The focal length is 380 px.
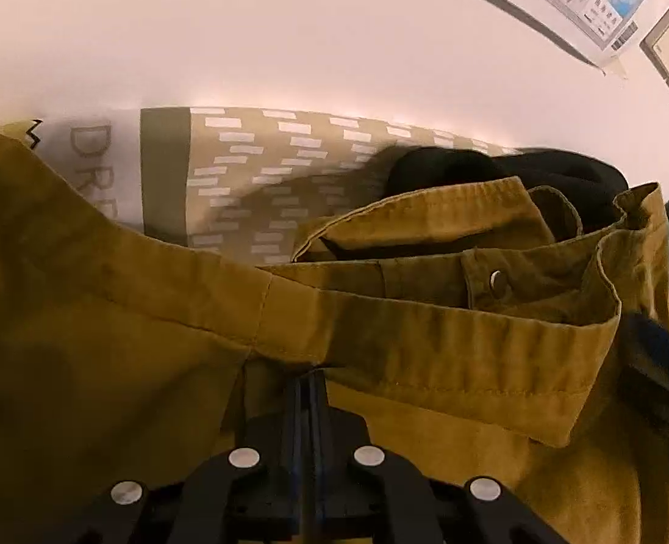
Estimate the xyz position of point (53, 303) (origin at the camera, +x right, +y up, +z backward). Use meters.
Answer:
(-0.109, -0.011, -0.116)

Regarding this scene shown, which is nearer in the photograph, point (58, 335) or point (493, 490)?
point (493, 490)

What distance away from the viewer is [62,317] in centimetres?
11.6

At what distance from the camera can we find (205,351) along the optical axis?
12.4 centimetres

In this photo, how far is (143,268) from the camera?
119 millimetres

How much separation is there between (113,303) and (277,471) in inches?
3.65

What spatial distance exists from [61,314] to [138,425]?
0.053m

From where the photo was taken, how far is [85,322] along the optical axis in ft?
0.388

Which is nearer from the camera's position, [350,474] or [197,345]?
[350,474]

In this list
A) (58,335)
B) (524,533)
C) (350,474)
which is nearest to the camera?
(524,533)

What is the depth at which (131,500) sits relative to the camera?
0.181 ft

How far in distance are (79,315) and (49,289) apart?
0.061 feet

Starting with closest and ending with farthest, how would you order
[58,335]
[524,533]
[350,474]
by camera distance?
[524,533] → [350,474] → [58,335]

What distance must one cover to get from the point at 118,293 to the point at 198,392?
4.7 cm

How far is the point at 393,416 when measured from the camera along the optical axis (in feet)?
0.427

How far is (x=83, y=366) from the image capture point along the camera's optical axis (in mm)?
114

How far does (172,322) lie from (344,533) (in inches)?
3.71

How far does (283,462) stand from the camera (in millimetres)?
74

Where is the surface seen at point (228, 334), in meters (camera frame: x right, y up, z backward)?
(-0.037, -0.022, -0.125)

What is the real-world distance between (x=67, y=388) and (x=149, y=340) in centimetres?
4.0

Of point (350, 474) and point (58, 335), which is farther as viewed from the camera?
point (58, 335)

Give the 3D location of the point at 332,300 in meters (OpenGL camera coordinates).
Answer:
(-0.001, -0.010, -0.127)

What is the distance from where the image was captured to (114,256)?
11.9cm
